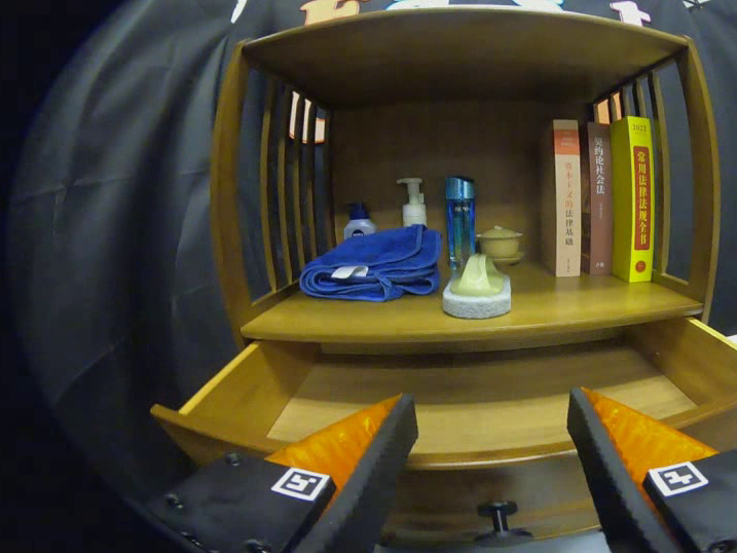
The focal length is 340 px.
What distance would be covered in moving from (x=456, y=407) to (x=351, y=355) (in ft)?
0.702

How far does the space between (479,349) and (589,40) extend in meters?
0.526

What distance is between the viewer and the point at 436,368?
450 millimetres

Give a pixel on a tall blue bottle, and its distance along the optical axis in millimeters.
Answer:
[459, 216], 562 millimeters

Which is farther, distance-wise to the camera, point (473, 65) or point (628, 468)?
point (473, 65)

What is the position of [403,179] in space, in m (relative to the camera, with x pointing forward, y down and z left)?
(0.594, -0.203, -0.056)

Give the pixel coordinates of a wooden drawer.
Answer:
[478,397]

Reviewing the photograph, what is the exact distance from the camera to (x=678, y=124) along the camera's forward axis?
0.509 metres

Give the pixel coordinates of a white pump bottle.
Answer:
(413,204)

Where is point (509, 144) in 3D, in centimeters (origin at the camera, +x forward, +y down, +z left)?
(56.0, -29.6, -25.4)

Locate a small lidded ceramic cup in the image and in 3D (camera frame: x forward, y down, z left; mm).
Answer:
[500,243], at (528, -65, -217)

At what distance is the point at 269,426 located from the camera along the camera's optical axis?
0.351m

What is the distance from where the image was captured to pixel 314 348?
1.668 feet

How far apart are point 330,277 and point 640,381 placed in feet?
1.415

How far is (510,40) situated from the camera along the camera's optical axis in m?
0.291

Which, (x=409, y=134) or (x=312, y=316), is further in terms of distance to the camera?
(x=409, y=134)

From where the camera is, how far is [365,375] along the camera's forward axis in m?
0.460

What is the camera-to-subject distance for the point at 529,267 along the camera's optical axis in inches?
20.31

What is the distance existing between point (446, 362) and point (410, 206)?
0.318 meters

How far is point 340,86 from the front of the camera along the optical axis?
1.575 feet

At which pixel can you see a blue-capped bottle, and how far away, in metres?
(358,220), 0.623 metres

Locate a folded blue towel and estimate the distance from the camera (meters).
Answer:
(375, 266), 0.442 meters

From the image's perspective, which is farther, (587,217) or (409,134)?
(409,134)
